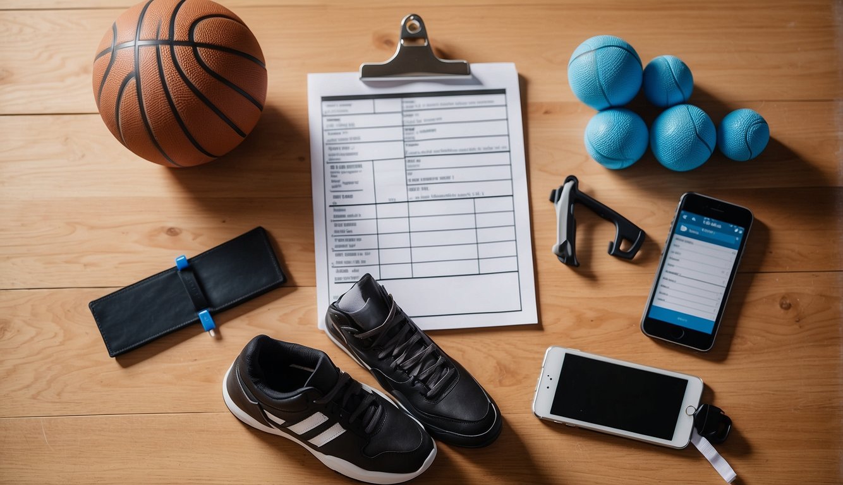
camera depth of the clipboard located at [424, 185]: 709 millimeters
the black wallet located at [188, 292] camera distance: 679 millimeters
range to the metal clip on clipboard located at [414, 59]: 714 millimeters
d(the metal clip on clipboard located at [414, 59], the white smartphone located at [617, 396]): 384 millimeters
estimated 3D distance, the black smartphone located at [696, 271] to the sneaker located at [411, 365]: 294 millimeters
the black smartphone located at [696, 271] distance from viewpoint: 701 millimeters
